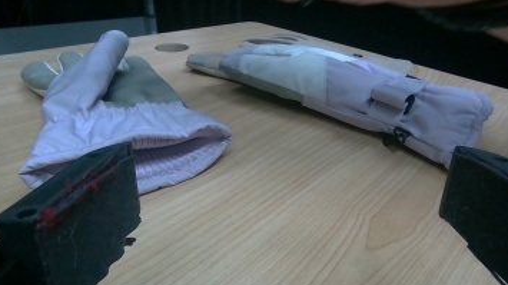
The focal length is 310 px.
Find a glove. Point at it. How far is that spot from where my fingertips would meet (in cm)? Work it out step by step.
Where the fingertips would meet: at (286, 165), depth ≈ 11.4 cm
Glove: at (430, 115), depth ≈ 23.6 cm
Ahead = object depth − fingertip depth = 23.6 − 11.4 = 12.2 cm
Right of the fingertips ≈ 11.9 cm
Down from the fingertips ≈ -3.0 cm
Total distance = √(ahead² + right² + down²) = √(12.2² + 11.9² + (-3.0)²) = 17.3 cm
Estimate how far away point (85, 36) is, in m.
1.301
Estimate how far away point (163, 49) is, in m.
0.458
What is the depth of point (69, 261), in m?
0.062
